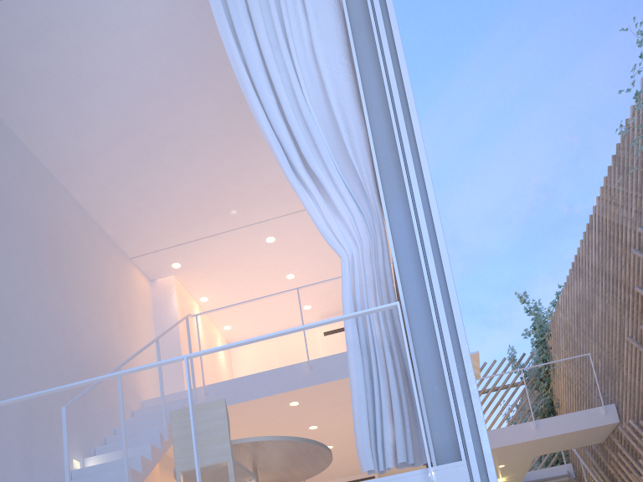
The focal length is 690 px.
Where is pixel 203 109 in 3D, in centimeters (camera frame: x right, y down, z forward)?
(-59, -61, 395)

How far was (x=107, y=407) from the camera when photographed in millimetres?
3774

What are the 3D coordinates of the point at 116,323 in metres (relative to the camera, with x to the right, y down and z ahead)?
(-1.23, 0.48, 4.27)

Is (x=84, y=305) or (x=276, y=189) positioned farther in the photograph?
(x=276, y=189)

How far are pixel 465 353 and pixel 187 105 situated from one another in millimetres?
2441

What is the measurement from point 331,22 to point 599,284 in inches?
150

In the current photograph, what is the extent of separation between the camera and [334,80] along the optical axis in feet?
8.81

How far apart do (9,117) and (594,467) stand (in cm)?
525

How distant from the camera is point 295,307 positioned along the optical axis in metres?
5.59

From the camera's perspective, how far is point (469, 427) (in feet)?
5.91

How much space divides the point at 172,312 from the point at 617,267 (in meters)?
3.30

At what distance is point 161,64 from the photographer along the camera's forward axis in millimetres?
3722

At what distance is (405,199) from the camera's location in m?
2.32

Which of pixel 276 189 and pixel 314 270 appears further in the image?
pixel 314 270

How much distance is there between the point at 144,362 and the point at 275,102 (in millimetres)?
2328

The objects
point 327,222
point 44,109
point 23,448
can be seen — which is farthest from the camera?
point 44,109

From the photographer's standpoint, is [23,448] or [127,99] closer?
[23,448]

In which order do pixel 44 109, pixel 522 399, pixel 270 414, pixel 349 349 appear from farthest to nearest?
1. pixel 522 399
2. pixel 270 414
3. pixel 44 109
4. pixel 349 349

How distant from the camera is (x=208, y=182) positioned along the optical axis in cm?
437

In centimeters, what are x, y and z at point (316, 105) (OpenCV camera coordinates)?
(-1, -43, 272)

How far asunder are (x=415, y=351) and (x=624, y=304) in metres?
3.82

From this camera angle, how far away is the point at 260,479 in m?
2.67

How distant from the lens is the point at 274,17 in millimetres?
2894
